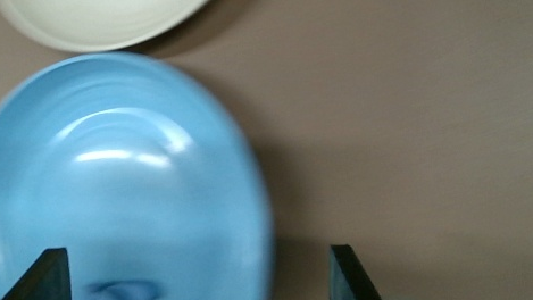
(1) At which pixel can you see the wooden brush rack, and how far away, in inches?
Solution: I'd need a view that shows the wooden brush rack, and this one doesn't.
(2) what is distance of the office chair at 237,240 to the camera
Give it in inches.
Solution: I can't see the office chair here.
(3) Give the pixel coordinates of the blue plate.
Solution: 203,159
